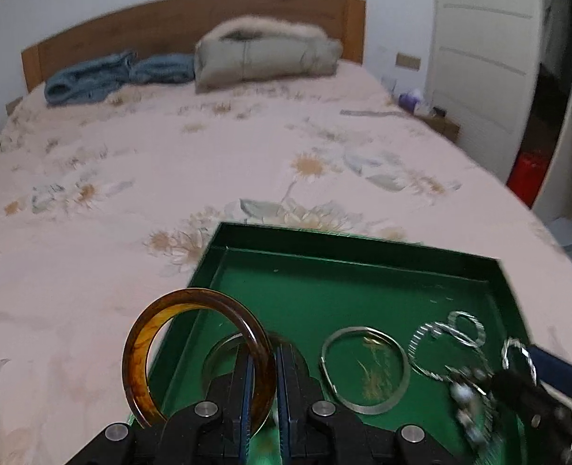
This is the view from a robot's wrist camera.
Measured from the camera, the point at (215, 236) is 26.1 cm away.
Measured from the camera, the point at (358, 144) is 55.0 cm away.
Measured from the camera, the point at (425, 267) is 27.0 cm away.
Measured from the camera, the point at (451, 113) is 133.5 cm away.
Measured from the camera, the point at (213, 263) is 25.7 cm away.
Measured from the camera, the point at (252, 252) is 28.7 cm away.
